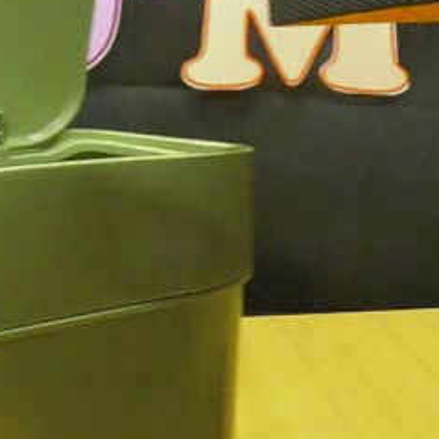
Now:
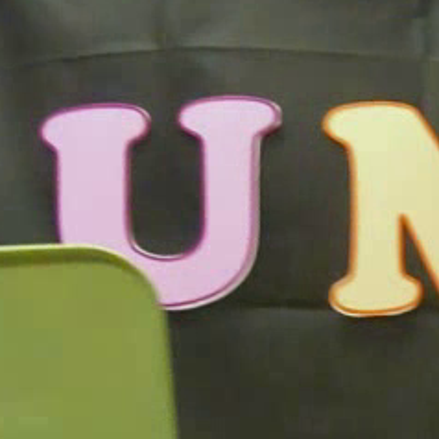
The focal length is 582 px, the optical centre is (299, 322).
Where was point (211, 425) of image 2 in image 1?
hidden
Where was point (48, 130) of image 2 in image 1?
out of view
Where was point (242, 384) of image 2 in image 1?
hidden
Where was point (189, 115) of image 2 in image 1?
out of view
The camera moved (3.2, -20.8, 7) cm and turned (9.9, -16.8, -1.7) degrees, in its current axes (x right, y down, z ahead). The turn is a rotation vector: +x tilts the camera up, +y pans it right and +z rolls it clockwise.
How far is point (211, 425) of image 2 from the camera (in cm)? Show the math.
Same point in image 1: hidden, so can't triangulate
Estimated depth ≈ 74.0 cm
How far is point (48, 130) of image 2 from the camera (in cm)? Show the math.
Same point in image 1: out of view, so can't triangulate
Estimated depth ≈ 65.3 cm
